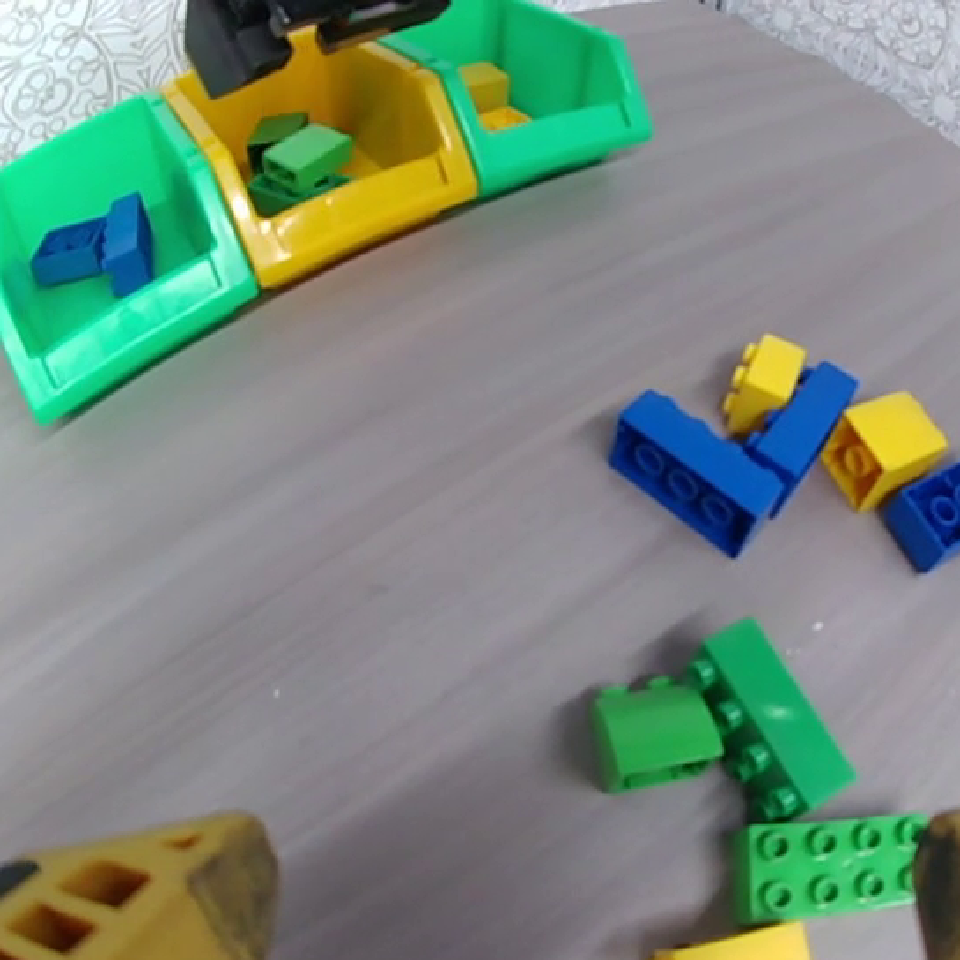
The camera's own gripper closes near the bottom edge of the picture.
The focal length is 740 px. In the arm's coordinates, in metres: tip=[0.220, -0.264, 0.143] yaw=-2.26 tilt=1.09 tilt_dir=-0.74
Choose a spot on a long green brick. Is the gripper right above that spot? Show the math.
Long green brick: at (788, 760)
Where the gripper would land: (540, 918)
Gap right in the image ≈ 0.072 m
Gap up in the image ≈ 0.044 m
Image right, in the arm's axes = (cos(yaw), sin(yaw)) = (cos(-2.26), sin(-2.26)) = (-0.636, -0.772)
Image up, in the arm's axes = (-sin(yaw), cos(yaw)) = (0.772, -0.636)
Move = gap right · image right + gap up · image up = 0.072 · (-0.636, -0.772) + 0.044 · (0.772, -0.636) = (-0.012, -0.084) m
New position = tip + move = (0.220, -0.264) + (-0.012, -0.084) = (0.208, -0.348) m
Distance to move = √((-0.012)² + (-0.084)²) = 0.085 m
Lined up (within 0.02 m)? 0.085 ≥ 0.02, so no
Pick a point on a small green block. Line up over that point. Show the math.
Small green block: at (793, 867)
Where the gripper would land: (540, 918)
Gap right in the image ≈ 0.075 m
Gap up in the image ≈ 0.011 m
Image right, in the arm's axes = (cos(yaw), sin(yaw)) = (cos(-2.26), sin(-2.26)) = (-0.636, -0.772)
Image up, in the arm's axes = (-sin(yaw), cos(yaw)) = (0.772, -0.636)
Move = gap right · image right + gap up · image up = 0.075 · (-0.636, -0.772) + 0.011 · (0.772, -0.636) = (-0.039, -0.065) m
New position = tip + move = (0.220, -0.264) + (-0.039, -0.065) = (0.181, -0.329) m
Distance to move = √((-0.039)² + (-0.065)²) = 0.076 m
Lined up before the move (within 0.02 m)? 0.076 ≥ 0.02, so no
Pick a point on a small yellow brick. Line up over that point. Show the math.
Small yellow brick: at (886, 441)
Where the gripper would land: (540, 918)
Gap right in the image ≈ 0.133 m
Gap up in the image ≈ 0.168 m
Image right, in the arm's axes = (cos(yaw), sin(yaw)) = (cos(-2.26), sin(-2.26)) = (-0.636, -0.772)
Image up, in the arm's axes = (-sin(yaw), cos(yaw)) = (0.772, -0.636)
Move = gap right · image right + gap up · image up = 0.133 · (-0.636, -0.772) + 0.168 · (0.772, -0.636) = (0.045, -0.210) m
New position = tip + move = (0.220, -0.264) + (0.045, -0.210) = (0.265, -0.474) m
Distance to move = √(0.045² + (-0.210)²) = 0.215 m
Lined up before the move (within 0.02 m)? 0.215 ≥ 0.02, so no
